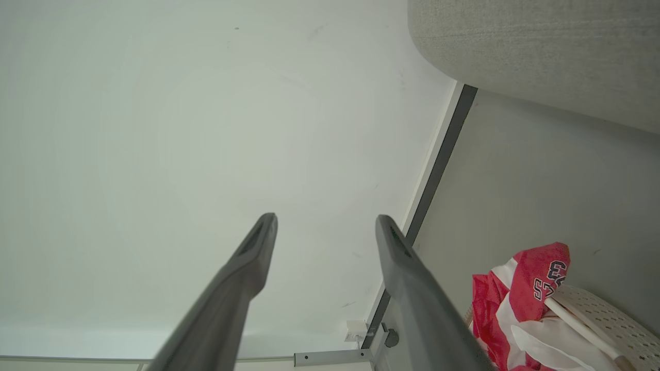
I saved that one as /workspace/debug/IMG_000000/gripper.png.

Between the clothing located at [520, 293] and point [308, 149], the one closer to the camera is the clothing located at [520, 293].
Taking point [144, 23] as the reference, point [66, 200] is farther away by 17.2 centimeters.
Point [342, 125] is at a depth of 64.2 centimeters.
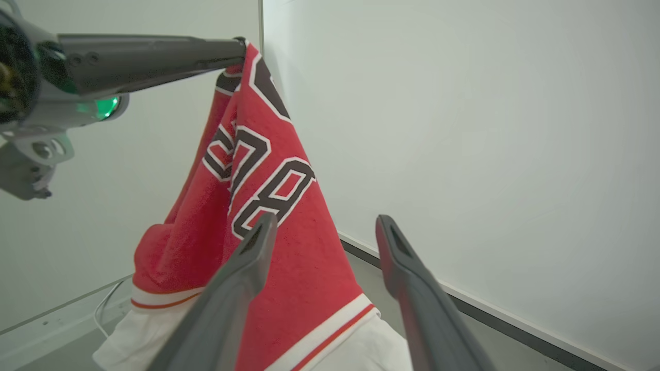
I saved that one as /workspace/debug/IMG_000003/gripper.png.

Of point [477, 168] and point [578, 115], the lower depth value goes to point [578, 115].
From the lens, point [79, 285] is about 52.9 centimeters away.
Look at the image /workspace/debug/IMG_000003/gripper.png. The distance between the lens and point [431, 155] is 67.4 centimeters.
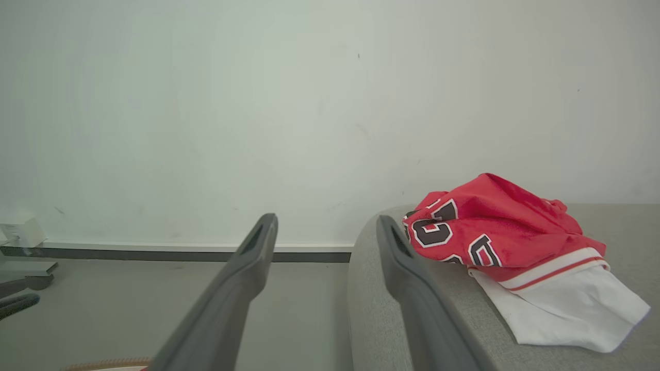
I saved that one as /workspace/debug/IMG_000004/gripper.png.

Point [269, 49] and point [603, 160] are 92.0 centimeters apart.
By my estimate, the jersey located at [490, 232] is 25.5 centimeters from the camera.
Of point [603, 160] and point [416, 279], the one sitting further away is point [603, 160].
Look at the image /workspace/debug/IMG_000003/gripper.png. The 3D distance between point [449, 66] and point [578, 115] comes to 28.0 centimeters.
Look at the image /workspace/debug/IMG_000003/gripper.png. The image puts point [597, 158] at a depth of 44.9 centimeters.
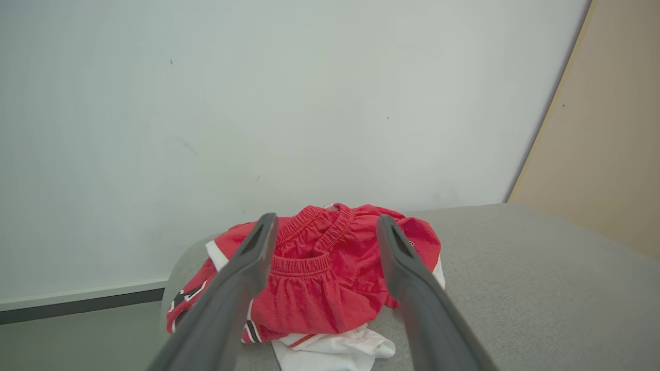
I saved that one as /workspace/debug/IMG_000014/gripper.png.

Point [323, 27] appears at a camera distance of 55.2 centimeters.
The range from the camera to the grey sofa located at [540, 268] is 38.6 centimeters.
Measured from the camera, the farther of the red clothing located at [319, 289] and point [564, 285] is point [564, 285].
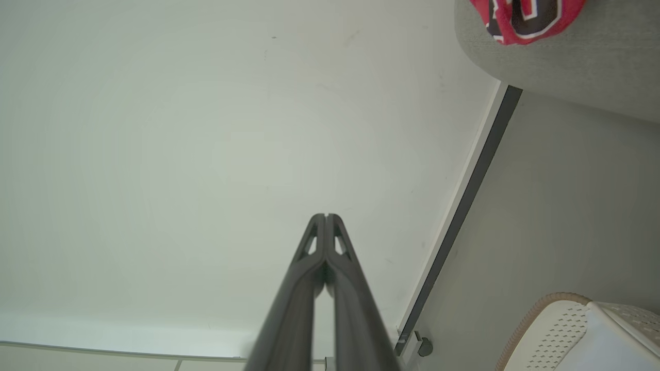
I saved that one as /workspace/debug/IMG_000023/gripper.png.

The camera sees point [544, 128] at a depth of 52.8 centimeters.
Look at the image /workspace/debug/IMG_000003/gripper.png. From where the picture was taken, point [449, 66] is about 58.3 centimeters away.
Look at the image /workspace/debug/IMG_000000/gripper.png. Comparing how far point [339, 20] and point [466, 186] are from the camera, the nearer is point [339, 20].
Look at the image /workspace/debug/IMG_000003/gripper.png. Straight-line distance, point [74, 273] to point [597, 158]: 109.0 centimeters.
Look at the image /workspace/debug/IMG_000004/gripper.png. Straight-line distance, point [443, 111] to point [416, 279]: 63.6 centimeters.
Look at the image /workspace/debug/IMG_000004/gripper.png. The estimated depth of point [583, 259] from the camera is 21.4 centimeters.
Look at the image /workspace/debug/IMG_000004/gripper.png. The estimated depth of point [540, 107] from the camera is 59.3 centimeters.
